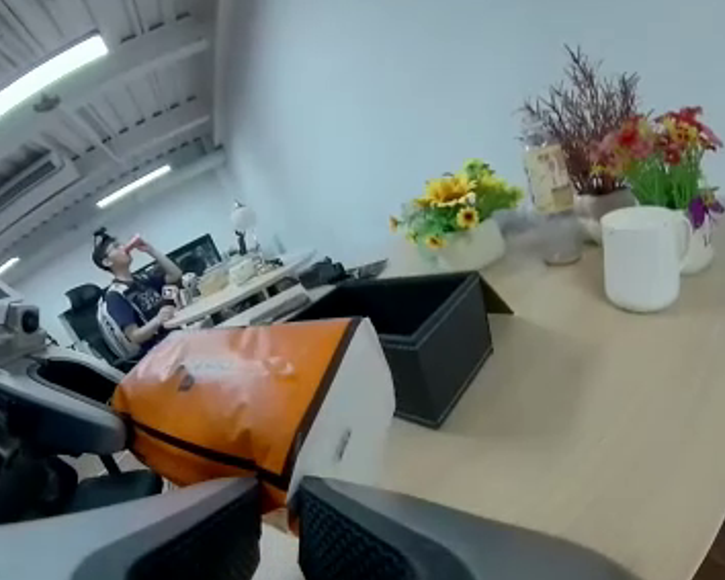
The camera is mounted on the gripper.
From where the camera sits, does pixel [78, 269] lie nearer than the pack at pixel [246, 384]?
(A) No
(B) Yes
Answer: A
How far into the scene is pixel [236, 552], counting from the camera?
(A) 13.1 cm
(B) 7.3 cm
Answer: B
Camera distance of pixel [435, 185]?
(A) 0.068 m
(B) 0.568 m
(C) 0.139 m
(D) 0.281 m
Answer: B
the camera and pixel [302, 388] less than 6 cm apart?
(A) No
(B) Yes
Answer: A
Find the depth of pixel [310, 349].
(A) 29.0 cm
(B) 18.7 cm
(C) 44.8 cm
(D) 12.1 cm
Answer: D
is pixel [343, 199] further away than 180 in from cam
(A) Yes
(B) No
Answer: B
